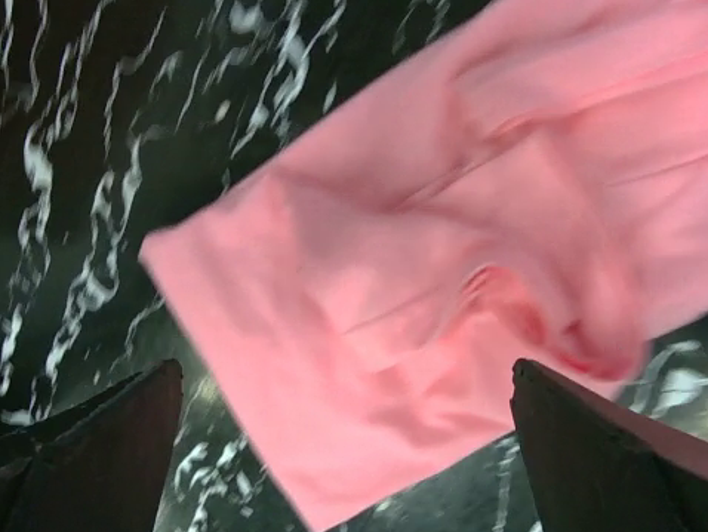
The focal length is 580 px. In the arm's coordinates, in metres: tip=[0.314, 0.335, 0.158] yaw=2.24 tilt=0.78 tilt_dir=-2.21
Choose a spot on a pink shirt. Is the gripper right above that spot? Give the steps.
Pink shirt: pixel (582, 175)
Spot straight below the gripper: (418, 304)
Offset right in the image ≈ 0.073 m
Offset up in the image ≈ 0.058 m
Image right, in the arm's axes = (cos(yaw), sin(yaw)) = (cos(2.24), sin(2.24)) = (-0.620, 0.784)
Image up, in the arm's axes = (-sin(yaw), cos(yaw)) = (-0.784, -0.620)
Move = offset right × image right + offset up × image up = 0.073 × (-0.620, 0.784) + 0.058 × (-0.784, -0.620) = (-0.091, 0.021) m
New position = tip + move = (0.314, 0.335) + (-0.091, 0.021) = (0.223, 0.356) m
Length of the move = √((-0.091)² + 0.021²) = 0.093 m
Lined up (within 0.02 m)? 0.093 ≥ 0.02, so no
